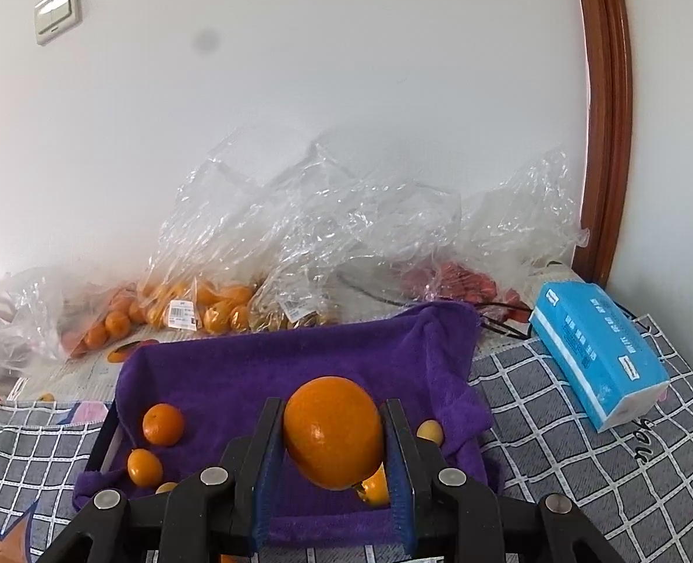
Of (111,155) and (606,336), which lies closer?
(606,336)

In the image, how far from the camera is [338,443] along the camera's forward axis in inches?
3.67

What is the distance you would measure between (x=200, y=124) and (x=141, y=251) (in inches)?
8.41

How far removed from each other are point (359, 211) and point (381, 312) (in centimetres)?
13.0

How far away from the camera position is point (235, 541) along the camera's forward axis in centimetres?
5.8

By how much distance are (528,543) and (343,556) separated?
0.196 m

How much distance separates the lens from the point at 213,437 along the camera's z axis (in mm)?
287

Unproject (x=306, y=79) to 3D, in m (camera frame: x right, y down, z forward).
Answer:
(-0.048, -0.256, 0.400)

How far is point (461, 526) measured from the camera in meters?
0.058

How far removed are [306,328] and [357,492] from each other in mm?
180

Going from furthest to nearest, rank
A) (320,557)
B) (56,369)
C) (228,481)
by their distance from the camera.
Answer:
(56,369)
(320,557)
(228,481)

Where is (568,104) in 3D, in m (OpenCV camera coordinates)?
(0.337, -0.279, 0.422)

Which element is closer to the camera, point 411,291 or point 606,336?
point 606,336

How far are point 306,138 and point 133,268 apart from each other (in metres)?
0.329

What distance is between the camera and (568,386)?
28.3 cm

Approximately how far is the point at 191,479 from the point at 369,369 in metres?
0.285

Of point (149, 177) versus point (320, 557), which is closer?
point (320, 557)

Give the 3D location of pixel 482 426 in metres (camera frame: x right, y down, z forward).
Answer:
(0.100, 0.103, 0.232)

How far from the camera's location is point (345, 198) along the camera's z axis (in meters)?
0.328

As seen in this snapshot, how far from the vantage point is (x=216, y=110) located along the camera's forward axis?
1.336 ft

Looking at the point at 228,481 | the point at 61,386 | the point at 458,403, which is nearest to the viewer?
the point at 228,481

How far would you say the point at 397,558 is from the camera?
18.9 centimetres

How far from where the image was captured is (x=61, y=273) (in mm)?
360
